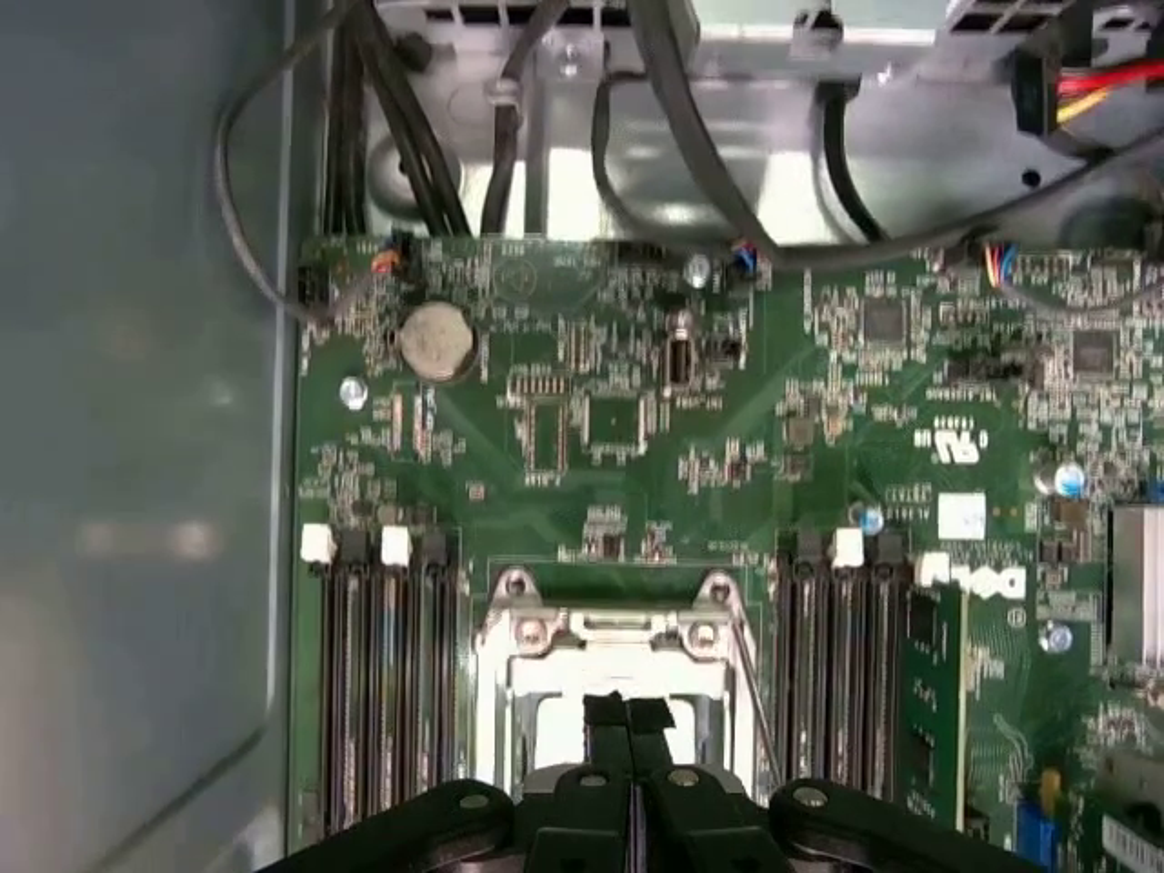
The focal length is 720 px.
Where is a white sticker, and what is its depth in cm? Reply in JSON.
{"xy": [959, 510], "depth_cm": 19.7}
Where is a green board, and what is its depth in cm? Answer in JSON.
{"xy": [637, 431], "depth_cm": 19.9}
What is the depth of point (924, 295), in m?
0.198
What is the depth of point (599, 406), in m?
0.199
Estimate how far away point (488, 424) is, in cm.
19.9
